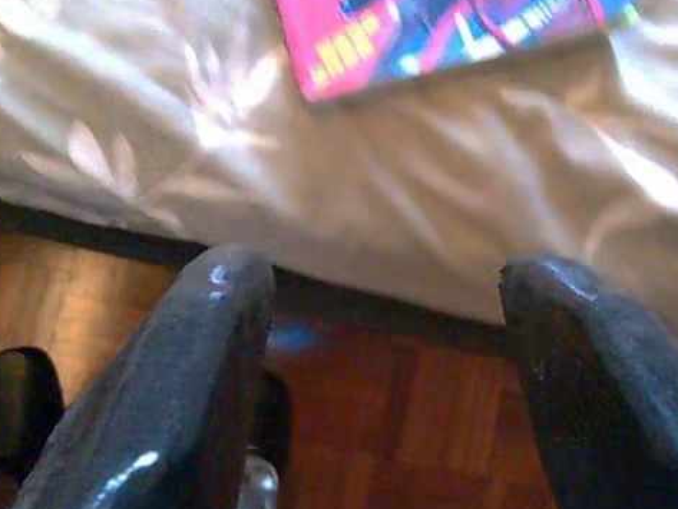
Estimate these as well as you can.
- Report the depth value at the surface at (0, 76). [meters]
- 0.253 meters
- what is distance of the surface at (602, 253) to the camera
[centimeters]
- 27.0 centimeters
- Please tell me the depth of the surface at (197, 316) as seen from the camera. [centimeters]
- 7.0 centimeters
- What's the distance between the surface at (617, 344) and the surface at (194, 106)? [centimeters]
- 22.5 centimeters
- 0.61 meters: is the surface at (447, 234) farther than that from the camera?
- no
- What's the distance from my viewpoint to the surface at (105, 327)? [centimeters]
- 67.5 centimeters
